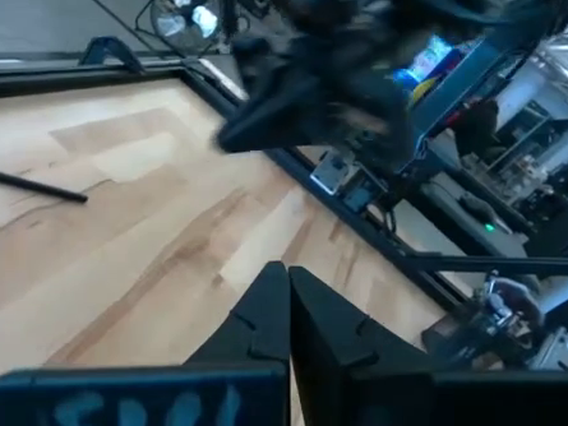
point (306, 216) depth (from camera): 63 cm
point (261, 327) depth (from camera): 7 cm
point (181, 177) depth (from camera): 48 cm
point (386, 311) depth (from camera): 57 cm
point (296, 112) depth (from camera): 30 cm
